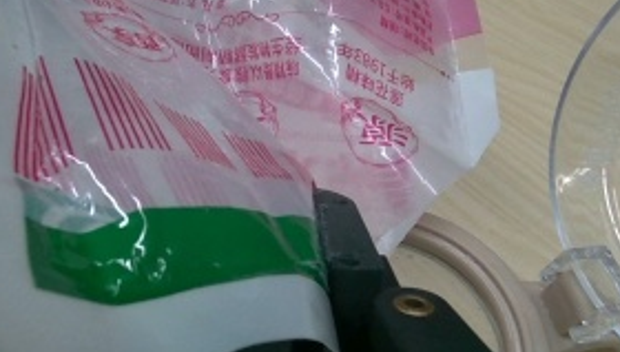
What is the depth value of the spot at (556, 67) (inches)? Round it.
13 in.
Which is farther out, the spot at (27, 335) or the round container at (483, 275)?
The round container at (483, 275).
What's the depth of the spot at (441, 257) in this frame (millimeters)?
139 mm.
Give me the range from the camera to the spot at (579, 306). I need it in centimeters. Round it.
12 cm.
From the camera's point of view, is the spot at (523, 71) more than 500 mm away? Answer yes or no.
No.
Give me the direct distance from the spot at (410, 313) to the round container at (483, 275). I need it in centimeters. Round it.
7 cm.
